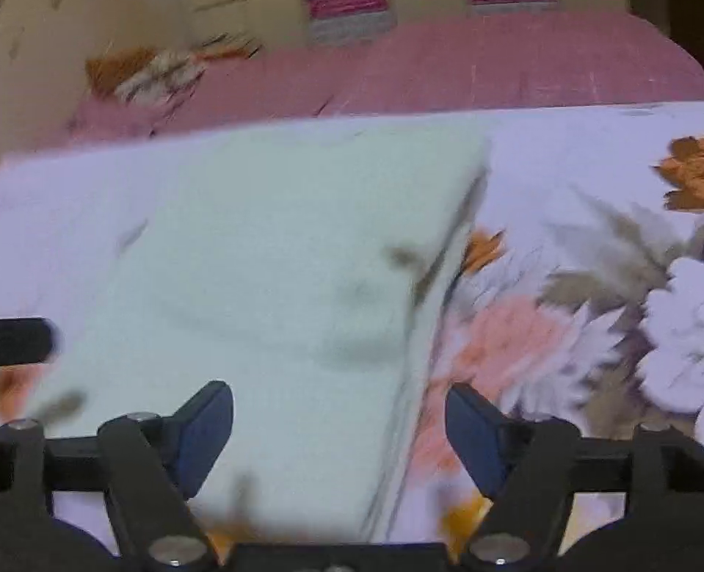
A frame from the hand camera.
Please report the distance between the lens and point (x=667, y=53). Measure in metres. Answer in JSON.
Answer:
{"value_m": 1.227}
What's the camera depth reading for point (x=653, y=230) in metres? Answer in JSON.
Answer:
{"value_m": 0.274}
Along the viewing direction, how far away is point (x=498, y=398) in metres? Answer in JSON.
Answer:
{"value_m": 0.216}
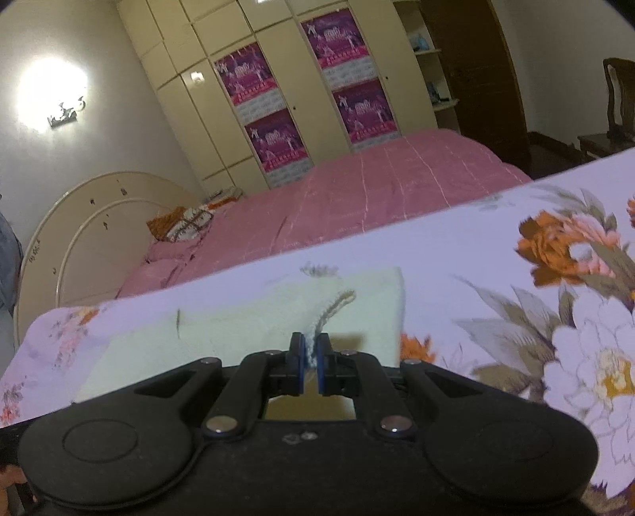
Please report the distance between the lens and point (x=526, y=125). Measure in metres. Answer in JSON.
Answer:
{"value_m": 2.254}
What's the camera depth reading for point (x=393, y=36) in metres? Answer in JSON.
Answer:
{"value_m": 1.636}
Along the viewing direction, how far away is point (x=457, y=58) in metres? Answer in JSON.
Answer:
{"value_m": 1.969}
